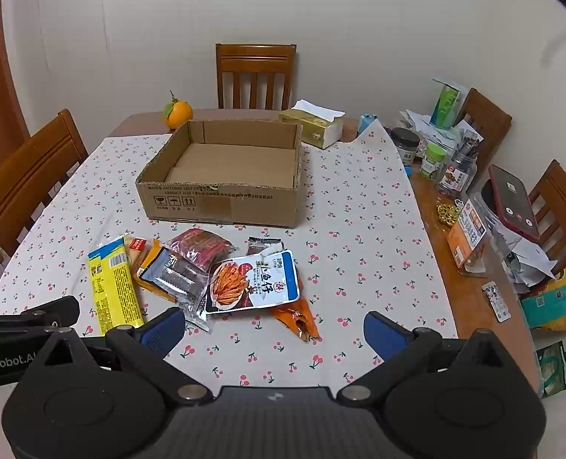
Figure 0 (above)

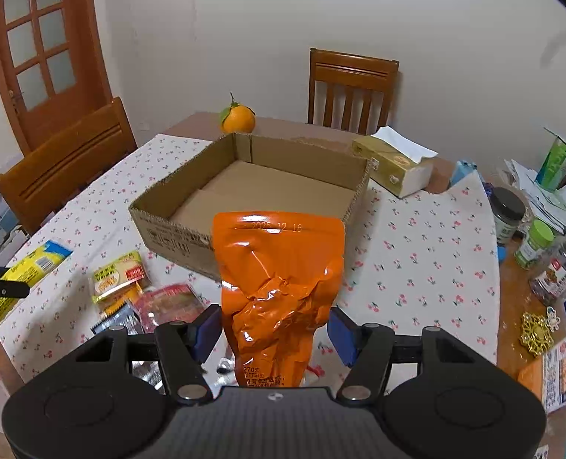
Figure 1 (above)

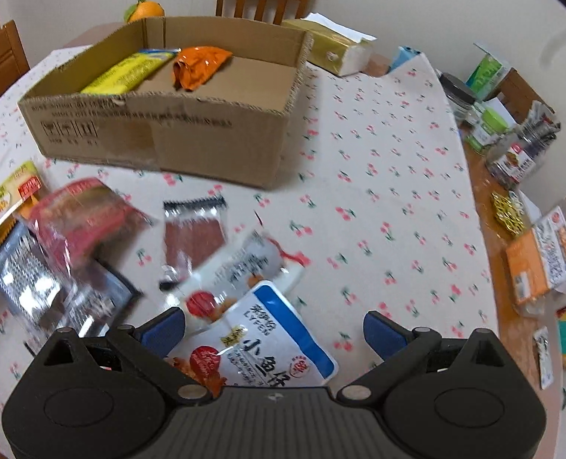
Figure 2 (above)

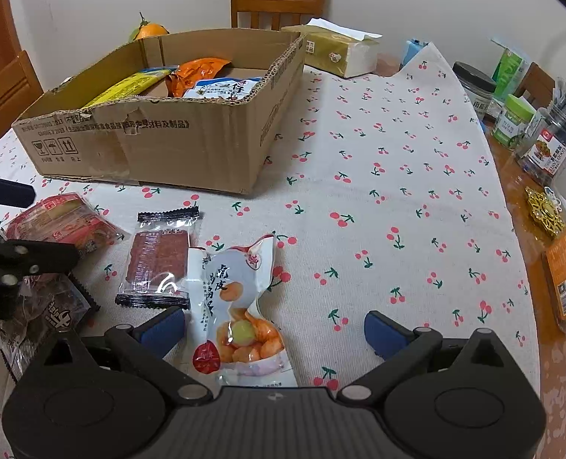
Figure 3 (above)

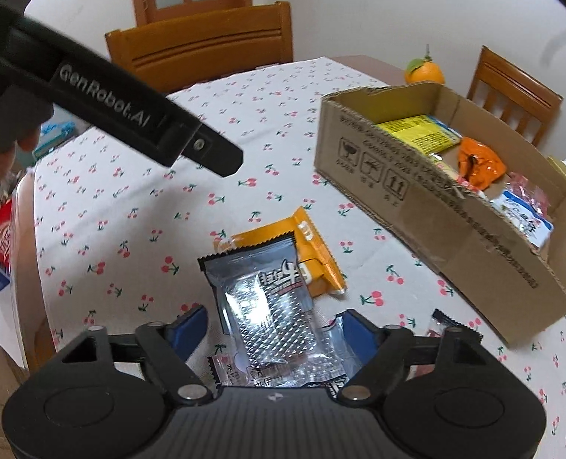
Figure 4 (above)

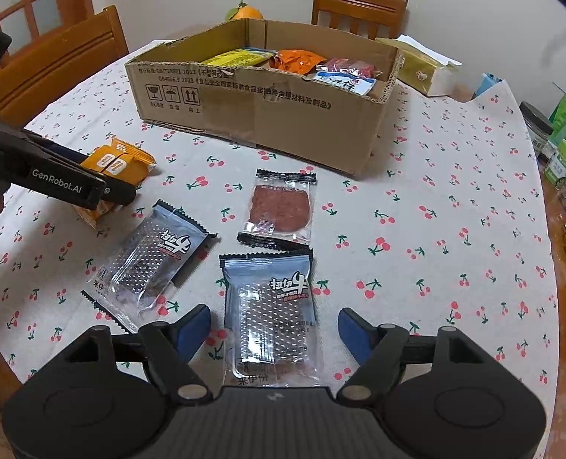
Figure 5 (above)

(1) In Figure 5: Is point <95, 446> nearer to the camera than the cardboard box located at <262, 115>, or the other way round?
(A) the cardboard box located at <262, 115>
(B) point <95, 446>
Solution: B
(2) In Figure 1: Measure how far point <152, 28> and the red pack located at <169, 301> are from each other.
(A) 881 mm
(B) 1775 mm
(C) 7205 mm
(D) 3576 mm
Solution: B
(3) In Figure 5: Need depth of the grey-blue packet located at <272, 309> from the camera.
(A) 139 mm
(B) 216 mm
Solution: A
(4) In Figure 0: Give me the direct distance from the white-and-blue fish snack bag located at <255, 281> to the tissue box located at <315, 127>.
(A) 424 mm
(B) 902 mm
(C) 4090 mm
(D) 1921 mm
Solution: A
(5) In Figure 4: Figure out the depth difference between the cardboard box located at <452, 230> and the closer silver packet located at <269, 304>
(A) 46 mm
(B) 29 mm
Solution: B
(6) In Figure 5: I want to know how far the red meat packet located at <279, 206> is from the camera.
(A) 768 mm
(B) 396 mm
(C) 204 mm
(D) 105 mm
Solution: C
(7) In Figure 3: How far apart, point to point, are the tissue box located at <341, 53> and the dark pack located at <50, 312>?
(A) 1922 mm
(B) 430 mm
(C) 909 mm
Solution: B
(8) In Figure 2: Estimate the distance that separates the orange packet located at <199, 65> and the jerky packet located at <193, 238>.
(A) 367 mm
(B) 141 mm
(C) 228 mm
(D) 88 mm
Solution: C
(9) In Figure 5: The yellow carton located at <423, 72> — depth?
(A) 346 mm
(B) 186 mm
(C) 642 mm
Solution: A
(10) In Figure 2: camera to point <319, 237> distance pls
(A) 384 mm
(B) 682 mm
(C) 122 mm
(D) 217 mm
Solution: D
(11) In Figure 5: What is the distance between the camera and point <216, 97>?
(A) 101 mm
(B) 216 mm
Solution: B
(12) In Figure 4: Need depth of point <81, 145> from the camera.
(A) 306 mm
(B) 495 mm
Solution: A
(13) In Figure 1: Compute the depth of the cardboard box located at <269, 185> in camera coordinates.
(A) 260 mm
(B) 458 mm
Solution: B
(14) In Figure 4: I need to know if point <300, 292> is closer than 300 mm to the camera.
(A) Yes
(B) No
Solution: A
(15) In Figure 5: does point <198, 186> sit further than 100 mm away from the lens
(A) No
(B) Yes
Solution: B
